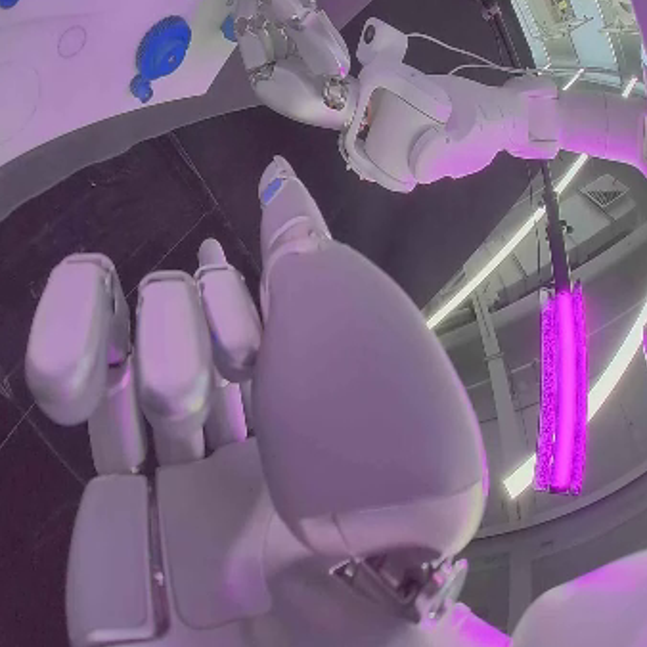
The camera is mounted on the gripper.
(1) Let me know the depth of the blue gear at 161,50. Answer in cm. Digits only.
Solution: 15.0
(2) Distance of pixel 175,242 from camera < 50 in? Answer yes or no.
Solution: yes
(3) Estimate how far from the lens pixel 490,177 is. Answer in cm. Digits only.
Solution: 111.0
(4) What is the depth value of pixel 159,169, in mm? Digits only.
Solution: 730
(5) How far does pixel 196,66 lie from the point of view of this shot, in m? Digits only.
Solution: 0.239
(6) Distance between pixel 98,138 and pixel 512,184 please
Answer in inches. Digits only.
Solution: 66.6
